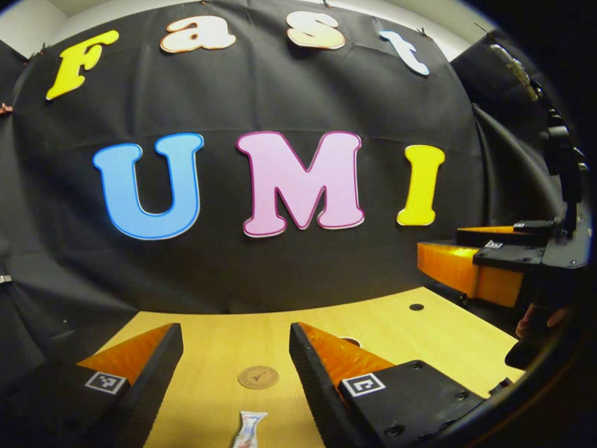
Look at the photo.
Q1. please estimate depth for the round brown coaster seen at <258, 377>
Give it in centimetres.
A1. 42.9

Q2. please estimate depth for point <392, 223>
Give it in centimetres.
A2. 74.4

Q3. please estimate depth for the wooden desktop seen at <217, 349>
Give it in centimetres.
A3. 52.8

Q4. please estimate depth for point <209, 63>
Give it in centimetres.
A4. 51.4

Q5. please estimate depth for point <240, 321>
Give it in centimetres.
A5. 69.1

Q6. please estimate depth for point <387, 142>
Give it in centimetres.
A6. 68.0

